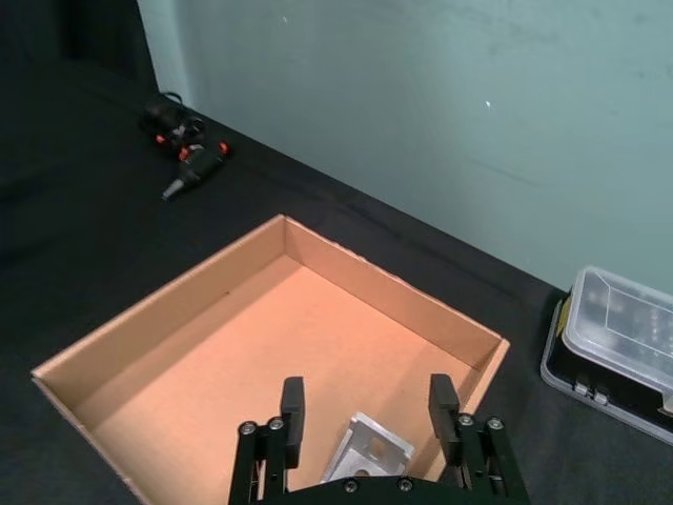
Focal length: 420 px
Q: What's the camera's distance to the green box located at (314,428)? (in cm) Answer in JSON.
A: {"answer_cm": null}
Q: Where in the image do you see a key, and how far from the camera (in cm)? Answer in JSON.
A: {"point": null, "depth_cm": null}
Q: From where this photo was taken, how far away is the box located at (158,317)? (in cm) Answer in JSON.
A: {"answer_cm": 27.5}
